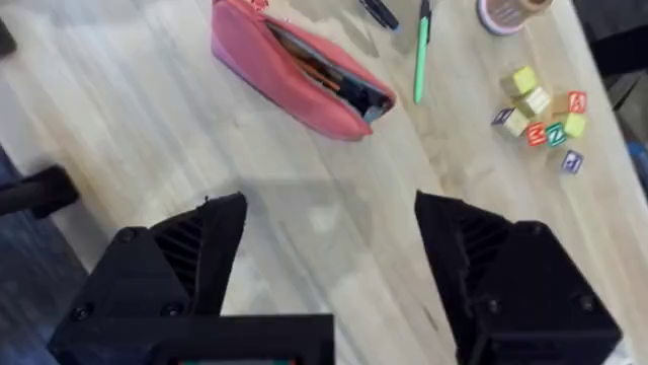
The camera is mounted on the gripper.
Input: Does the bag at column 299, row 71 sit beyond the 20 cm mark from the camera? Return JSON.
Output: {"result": true}
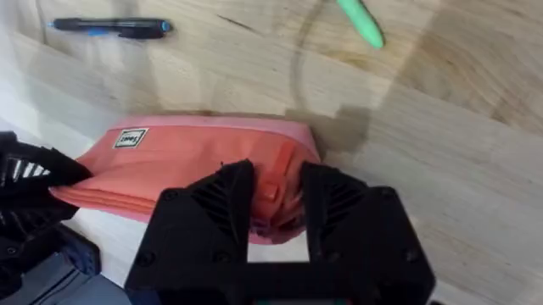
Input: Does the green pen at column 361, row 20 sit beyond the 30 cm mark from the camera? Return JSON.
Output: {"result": false}
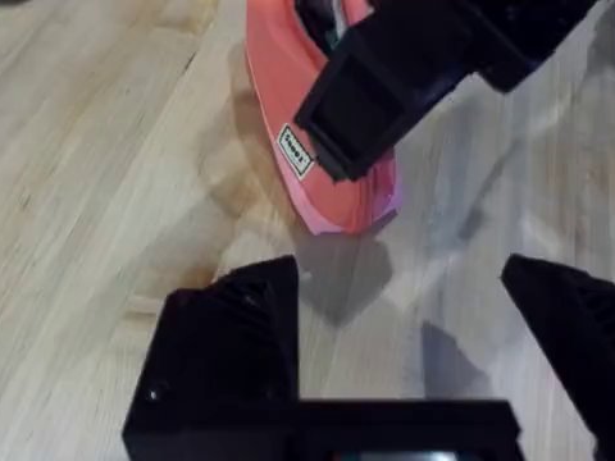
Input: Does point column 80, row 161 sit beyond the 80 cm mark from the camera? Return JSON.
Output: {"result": false}
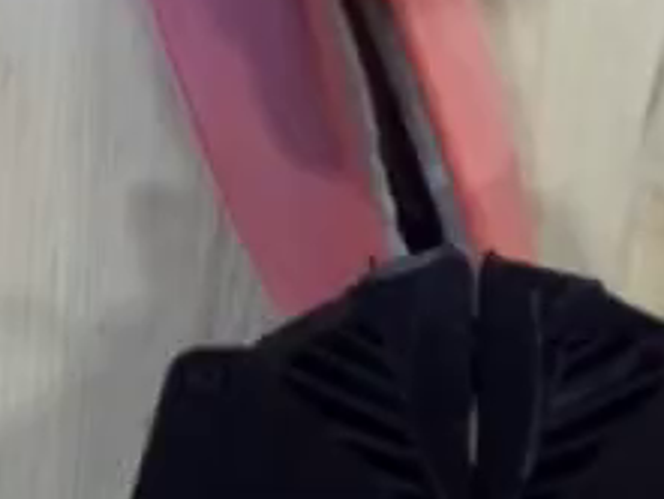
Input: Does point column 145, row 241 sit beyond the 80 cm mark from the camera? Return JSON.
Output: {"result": false}
